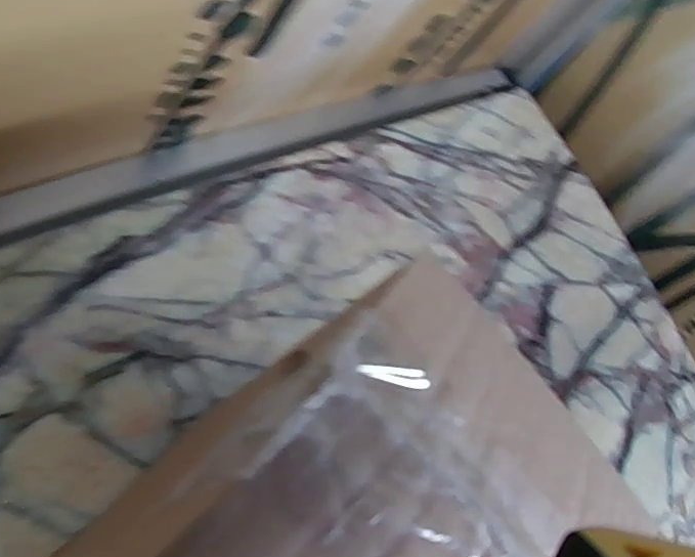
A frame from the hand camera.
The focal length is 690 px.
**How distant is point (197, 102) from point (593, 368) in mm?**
Approximately 339 mm.

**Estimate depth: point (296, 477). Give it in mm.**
Approximately 136 mm.

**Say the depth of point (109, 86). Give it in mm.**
Approximately 293 mm.

